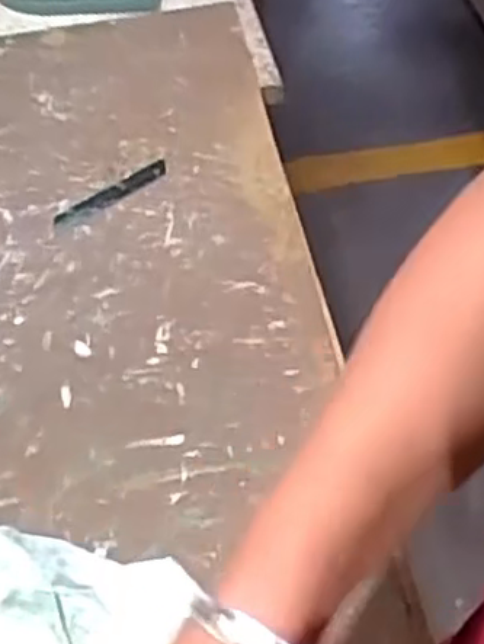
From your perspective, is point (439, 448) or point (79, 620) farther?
point (79, 620)

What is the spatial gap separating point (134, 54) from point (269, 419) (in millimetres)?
404

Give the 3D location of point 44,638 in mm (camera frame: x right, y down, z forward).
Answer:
(-90, 145, 409)

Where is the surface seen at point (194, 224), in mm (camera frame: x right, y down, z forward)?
(-34, -68, 641)

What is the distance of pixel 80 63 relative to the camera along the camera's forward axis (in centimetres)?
78.4

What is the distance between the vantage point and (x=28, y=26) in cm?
86.2

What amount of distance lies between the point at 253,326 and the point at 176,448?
10.2 centimetres

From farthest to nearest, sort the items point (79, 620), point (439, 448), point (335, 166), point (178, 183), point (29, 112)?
1. point (335, 166)
2. point (29, 112)
3. point (178, 183)
4. point (79, 620)
5. point (439, 448)

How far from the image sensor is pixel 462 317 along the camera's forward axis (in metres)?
0.357

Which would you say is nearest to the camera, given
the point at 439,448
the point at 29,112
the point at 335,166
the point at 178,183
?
the point at 439,448

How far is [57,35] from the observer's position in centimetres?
83.0

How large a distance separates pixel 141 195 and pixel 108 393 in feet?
0.605

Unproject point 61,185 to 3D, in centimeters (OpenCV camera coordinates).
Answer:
(-13.5, -10.2, 68.5)

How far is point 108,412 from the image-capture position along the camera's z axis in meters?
0.535

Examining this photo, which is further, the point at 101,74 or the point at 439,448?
the point at 101,74

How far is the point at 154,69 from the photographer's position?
0.776m

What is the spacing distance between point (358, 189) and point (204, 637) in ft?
5.473

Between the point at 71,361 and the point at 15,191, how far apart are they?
7.18 inches

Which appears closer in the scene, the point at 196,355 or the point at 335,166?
the point at 196,355

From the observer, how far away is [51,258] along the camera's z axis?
2.074ft

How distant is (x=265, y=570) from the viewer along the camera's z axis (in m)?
0.326

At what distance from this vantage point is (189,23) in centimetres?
82.0
